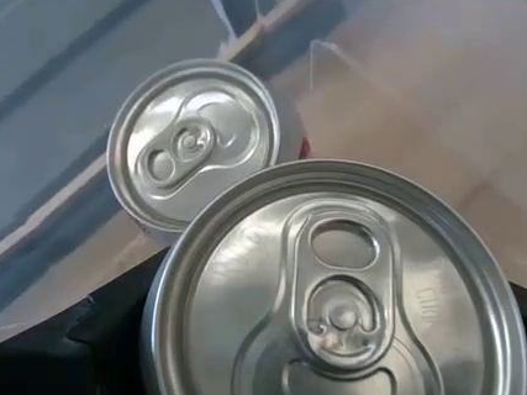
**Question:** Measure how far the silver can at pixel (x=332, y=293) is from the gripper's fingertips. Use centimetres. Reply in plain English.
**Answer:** The silver can at pixel (x=332, y=293) lies roughly 3.6 cm from the fingertips.

